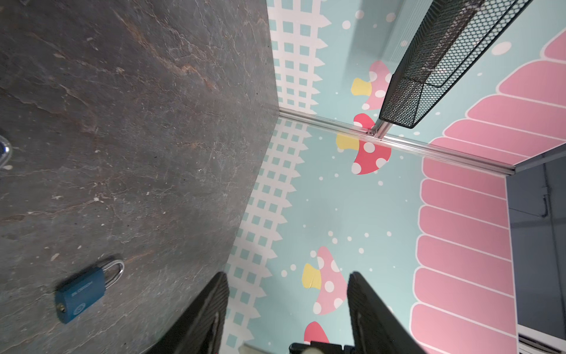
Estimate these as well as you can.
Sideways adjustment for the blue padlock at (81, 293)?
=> left by 20.9 centimetres
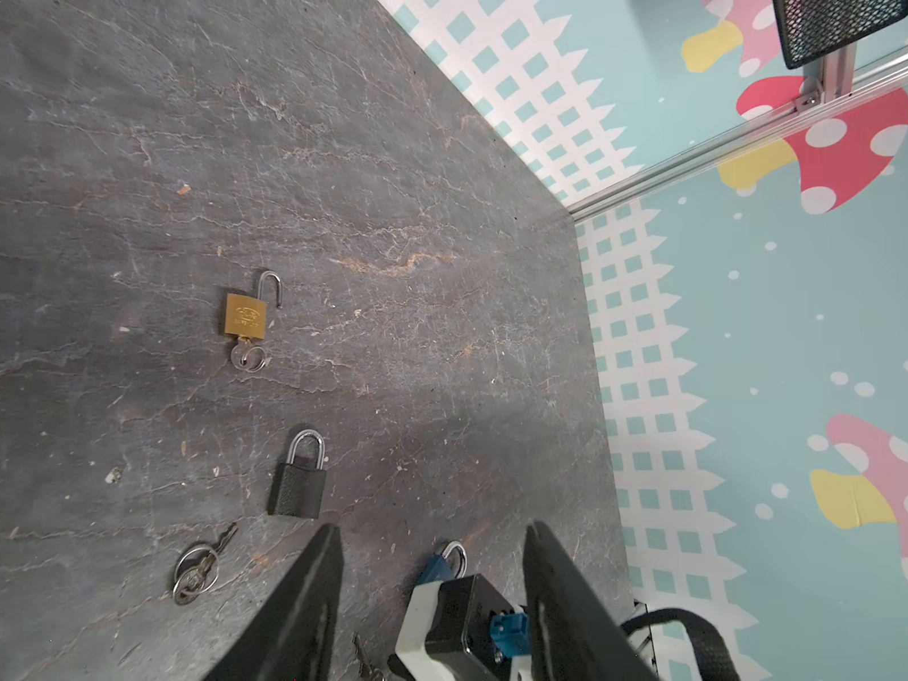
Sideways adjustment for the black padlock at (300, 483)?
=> left by 8.0 centimetres
